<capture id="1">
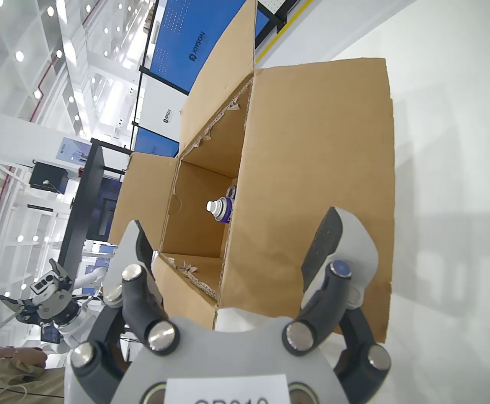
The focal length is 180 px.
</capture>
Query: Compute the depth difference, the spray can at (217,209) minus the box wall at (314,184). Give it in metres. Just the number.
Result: 0.165
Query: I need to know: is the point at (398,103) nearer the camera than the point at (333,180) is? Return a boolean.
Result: false
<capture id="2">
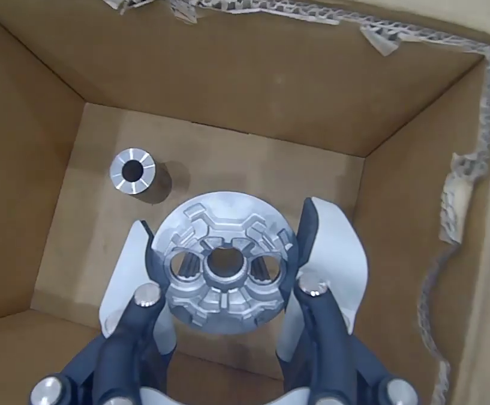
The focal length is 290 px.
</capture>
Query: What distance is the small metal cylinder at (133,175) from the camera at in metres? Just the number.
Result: 0.245
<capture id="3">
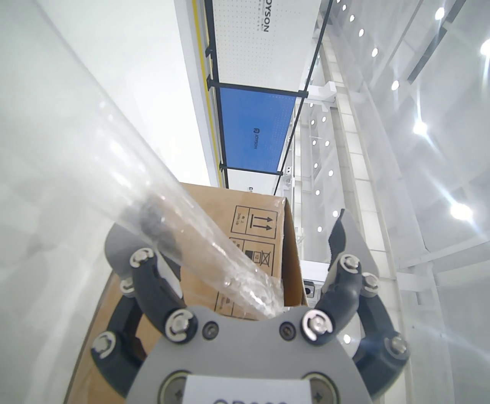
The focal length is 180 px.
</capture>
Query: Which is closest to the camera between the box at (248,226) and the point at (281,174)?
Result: box at (248,226)
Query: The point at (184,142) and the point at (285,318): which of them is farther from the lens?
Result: point at (184,142)
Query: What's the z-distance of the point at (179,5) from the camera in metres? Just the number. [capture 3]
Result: 1.226
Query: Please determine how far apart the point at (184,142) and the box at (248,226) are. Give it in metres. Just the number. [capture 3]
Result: 0.186
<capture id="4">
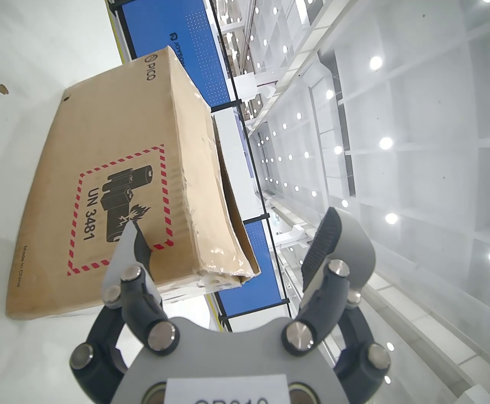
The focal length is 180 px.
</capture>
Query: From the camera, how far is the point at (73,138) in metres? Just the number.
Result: 0.204
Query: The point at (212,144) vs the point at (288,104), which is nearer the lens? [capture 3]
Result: point at (288,104)
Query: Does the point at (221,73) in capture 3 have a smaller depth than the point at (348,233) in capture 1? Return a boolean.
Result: false
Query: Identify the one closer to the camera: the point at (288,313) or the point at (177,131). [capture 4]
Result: point at (177,131)
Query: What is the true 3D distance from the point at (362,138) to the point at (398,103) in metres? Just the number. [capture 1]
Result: 0.137
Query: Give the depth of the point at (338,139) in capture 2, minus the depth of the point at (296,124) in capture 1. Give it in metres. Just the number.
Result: 0.097
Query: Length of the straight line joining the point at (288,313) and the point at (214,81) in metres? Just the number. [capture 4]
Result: 3.558
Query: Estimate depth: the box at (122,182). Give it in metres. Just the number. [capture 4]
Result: 0.176
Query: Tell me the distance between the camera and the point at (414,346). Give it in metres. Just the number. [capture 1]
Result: 0.158
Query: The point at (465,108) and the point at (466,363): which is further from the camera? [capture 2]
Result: point at (465,108)
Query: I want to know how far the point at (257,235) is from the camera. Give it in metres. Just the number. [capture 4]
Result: 2.695
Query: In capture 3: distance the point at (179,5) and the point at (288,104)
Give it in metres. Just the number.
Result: 1.420
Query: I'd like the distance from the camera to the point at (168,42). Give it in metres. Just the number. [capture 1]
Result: 2.046
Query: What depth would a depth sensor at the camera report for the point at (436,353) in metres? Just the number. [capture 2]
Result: 0.124
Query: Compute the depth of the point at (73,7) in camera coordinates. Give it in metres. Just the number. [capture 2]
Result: 0.163
